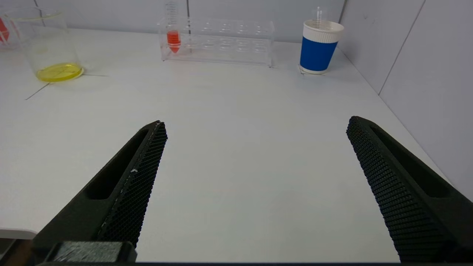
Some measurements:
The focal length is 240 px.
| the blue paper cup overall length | 108 mm |
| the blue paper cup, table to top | 90 mm |
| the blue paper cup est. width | 63 mm |
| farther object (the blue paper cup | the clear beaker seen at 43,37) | the blue paper cup |
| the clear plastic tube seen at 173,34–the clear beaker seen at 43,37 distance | 216 mm |
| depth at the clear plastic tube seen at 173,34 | 493 mm |
